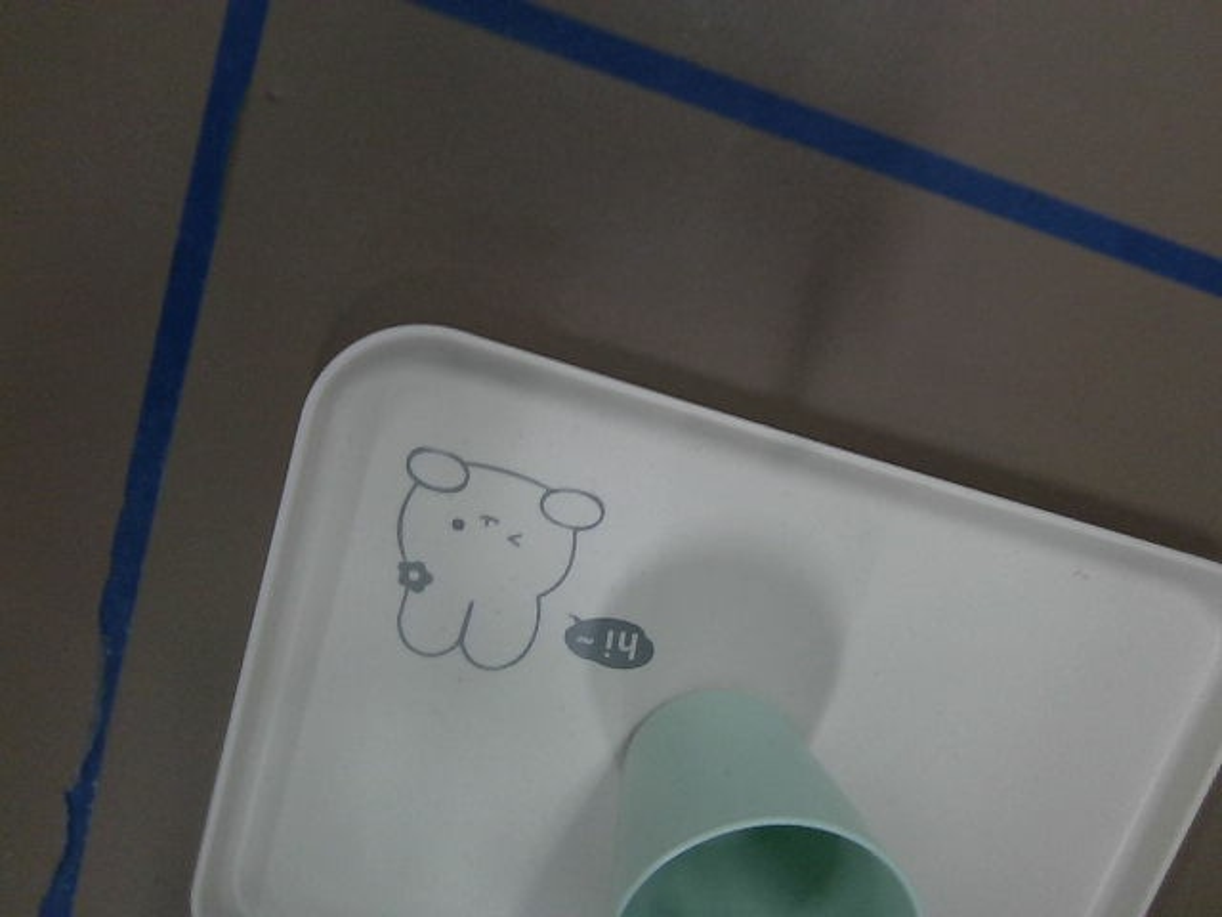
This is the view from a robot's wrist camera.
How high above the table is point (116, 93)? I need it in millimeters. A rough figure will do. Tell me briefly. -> Point (116, 93) is 0 millimetres above the table.
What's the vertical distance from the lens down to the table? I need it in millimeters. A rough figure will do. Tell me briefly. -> The lens's height over the table is 258 millimetres.
